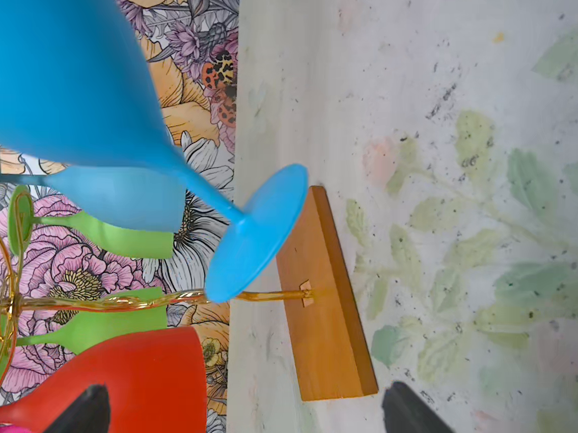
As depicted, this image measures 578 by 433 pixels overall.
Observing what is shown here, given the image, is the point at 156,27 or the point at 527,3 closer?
the point at 527,3

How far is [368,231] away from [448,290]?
0.311 feet

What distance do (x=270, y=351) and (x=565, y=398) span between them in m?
0.393

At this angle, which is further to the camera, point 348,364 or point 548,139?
point 348,364

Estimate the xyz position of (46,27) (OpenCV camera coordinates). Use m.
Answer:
(-0.077, -0.056, 0.099)

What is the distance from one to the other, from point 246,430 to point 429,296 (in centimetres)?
48.6

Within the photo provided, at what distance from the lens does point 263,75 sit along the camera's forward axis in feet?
1.960

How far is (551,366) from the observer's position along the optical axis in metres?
0.223

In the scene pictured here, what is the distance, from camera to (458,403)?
27.1cm

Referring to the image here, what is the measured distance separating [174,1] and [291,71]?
0.355 m

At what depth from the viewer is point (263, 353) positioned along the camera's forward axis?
1.873 feet

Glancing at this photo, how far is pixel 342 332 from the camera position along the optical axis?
0.358 metres

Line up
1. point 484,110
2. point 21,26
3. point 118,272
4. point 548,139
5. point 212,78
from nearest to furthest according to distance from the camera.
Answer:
1. point 21,26
2. point 548,139
3. point 484,110
4. point 118,272
5. point 212,78

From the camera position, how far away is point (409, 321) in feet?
1.022

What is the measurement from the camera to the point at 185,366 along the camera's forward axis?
0.744ft

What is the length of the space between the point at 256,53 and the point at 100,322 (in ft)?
1.622

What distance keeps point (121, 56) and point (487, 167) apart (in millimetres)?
241

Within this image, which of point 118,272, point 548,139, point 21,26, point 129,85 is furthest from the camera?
point 118,272

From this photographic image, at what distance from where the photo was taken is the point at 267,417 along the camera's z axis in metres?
0.550

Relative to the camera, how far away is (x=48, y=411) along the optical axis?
0.645ft

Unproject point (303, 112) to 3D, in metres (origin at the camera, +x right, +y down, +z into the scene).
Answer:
(0.017, -0.133, 0.473)

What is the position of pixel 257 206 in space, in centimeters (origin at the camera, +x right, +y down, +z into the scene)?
(-1.7, -0.5, 17.7)

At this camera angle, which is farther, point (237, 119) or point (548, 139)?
point (237, 119)
